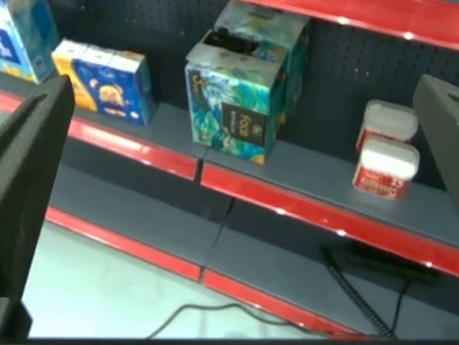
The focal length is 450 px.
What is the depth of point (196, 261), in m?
0.969
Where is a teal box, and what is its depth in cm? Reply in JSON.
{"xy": [6, 14], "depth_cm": 73.4}
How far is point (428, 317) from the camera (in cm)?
92.3
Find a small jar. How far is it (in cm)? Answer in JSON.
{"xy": [387, 168], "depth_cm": 65.9}
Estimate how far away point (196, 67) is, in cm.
63.0
